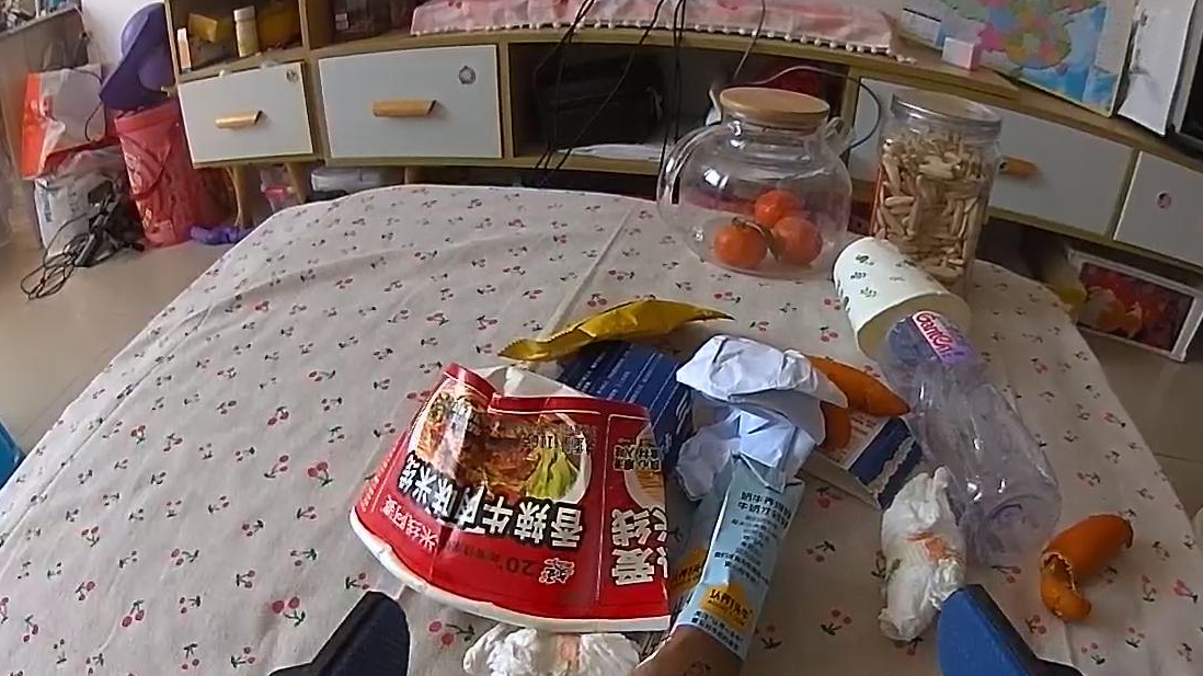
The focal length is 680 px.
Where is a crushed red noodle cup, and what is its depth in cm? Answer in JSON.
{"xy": [513, 506], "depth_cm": 24.0}
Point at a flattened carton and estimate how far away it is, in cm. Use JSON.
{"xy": [705, 621], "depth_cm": 20.8}
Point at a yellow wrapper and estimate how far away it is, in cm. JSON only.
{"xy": [617, 324], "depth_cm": 35.3}
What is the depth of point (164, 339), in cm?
42.3
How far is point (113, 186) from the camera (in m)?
1.178
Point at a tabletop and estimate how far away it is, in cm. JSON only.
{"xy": [140, 478], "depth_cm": 30.5}
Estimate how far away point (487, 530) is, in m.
0.237
